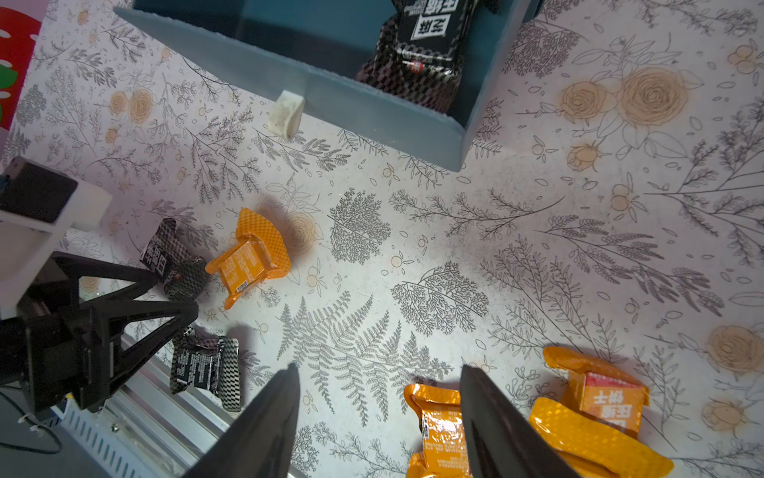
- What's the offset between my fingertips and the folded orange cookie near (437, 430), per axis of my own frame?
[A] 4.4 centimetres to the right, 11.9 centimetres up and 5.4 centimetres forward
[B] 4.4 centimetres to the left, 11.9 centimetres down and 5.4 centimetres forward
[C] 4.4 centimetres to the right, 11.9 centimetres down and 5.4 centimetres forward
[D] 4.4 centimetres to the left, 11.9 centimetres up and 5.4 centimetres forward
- C
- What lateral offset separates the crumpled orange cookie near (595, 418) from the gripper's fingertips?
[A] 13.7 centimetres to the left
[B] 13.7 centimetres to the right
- B
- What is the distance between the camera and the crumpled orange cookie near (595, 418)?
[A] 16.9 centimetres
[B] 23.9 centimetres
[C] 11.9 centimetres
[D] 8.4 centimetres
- A
